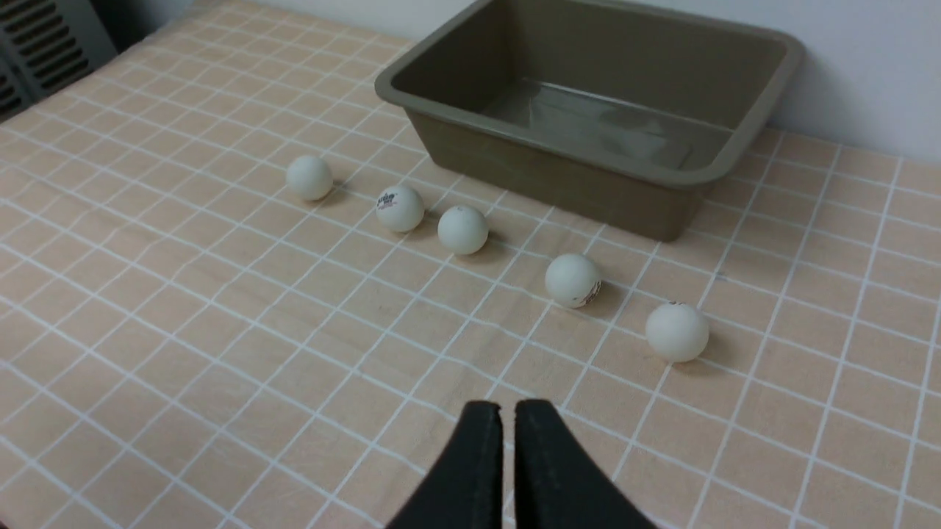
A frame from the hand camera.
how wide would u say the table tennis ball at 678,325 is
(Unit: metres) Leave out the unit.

0.039

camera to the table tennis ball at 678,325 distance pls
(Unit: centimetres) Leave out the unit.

42.4

